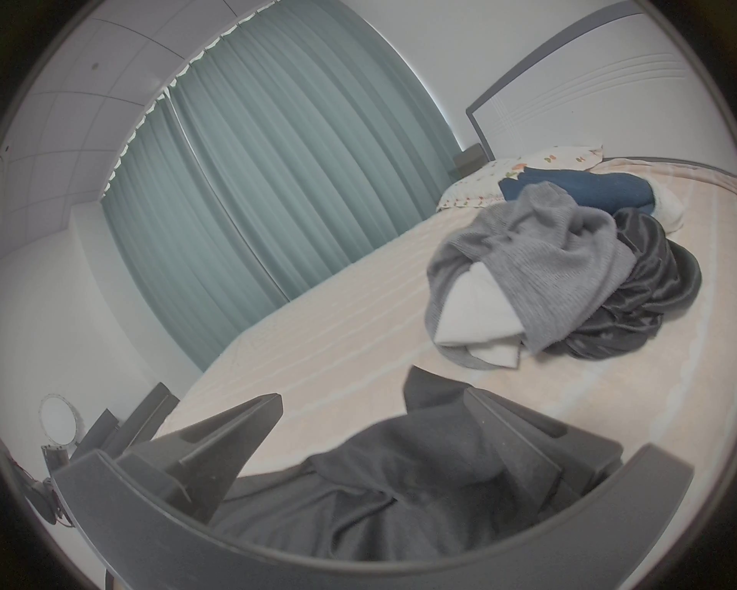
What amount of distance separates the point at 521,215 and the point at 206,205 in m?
1.879

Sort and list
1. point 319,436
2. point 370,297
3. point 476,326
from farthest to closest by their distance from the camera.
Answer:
point 370,297 > point 319,436 > point 476,326

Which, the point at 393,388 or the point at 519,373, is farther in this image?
the point at 393,388

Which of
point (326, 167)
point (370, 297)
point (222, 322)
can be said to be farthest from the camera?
point (222, 322)

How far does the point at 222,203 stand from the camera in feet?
3.996

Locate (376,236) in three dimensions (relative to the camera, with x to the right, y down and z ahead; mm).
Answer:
(58, -412, 1353)

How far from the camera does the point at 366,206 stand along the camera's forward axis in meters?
1.277

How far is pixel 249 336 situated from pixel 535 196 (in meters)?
1.244

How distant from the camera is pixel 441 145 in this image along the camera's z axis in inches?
45.22

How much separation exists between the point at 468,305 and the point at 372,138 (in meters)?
1.403

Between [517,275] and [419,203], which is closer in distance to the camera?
[517,275]

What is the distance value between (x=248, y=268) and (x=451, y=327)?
1.624 metres

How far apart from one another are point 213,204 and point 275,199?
21.68 inches

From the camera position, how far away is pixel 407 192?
1262mm

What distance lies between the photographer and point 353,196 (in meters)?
1.250

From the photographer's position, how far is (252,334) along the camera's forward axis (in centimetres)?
102.3

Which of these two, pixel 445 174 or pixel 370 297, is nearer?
pixel 370 297

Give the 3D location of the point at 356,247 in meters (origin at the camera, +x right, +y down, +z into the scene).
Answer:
(-0.085, -0.339, 1.381)

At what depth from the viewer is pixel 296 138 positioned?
1081 mm

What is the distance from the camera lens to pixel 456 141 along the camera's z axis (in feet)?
3.633

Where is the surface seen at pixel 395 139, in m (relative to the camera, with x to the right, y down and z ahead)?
(0.185, -1.048, 1.121)

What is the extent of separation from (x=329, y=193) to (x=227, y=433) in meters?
1.411

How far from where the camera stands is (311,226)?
132.1 centimetres
